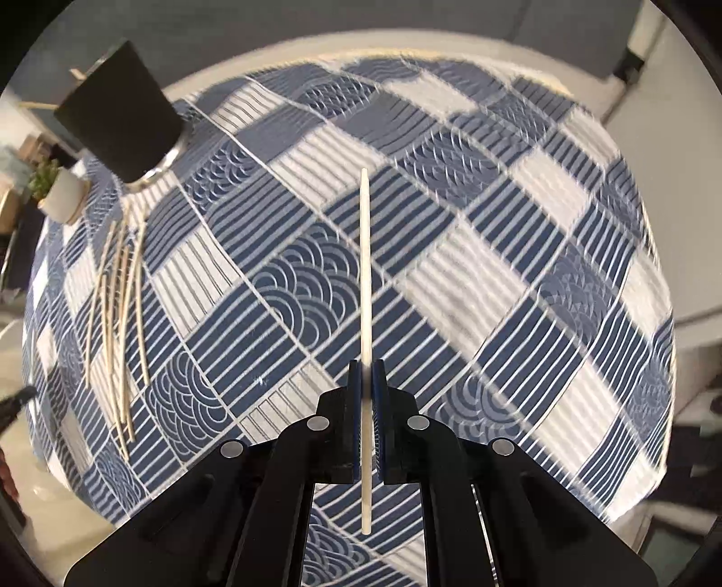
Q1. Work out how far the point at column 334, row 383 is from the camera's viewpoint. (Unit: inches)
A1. 7.8 in

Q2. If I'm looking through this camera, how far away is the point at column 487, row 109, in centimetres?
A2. 24.5 cm

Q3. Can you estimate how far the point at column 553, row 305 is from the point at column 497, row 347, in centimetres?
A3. 6.8 cm

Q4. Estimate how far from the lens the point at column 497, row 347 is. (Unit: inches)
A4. 7.7 in

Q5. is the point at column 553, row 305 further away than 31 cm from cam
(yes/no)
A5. no

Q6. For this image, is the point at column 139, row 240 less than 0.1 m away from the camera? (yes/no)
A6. no

